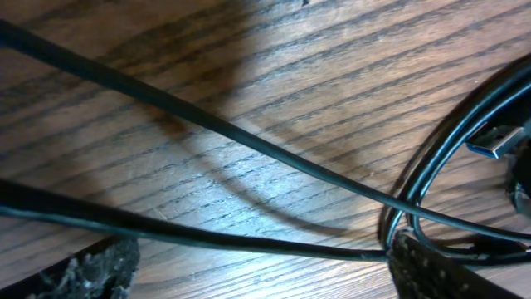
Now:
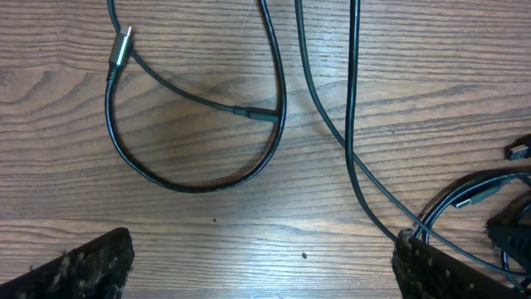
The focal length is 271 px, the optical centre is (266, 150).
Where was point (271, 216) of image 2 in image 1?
hidden
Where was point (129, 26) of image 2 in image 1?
out of view
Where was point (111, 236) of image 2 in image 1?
on the gripper
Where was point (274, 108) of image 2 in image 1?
out of view
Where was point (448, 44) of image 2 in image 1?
out of view
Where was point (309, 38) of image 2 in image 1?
out of view
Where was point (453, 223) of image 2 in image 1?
[457, 178]
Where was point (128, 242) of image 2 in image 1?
on the gripper
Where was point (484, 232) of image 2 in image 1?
[514, 174]
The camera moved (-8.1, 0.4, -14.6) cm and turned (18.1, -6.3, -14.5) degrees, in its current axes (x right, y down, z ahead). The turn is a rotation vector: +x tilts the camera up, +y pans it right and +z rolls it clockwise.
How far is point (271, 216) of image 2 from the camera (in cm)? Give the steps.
Match in image 1: hidden, so can't triangulate
Estimated depth ~ 23.6 cm
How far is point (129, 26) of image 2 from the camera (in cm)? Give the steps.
Match in image 1: out of view, so can't triangulate
Estimated depth ~ 19.2 cm
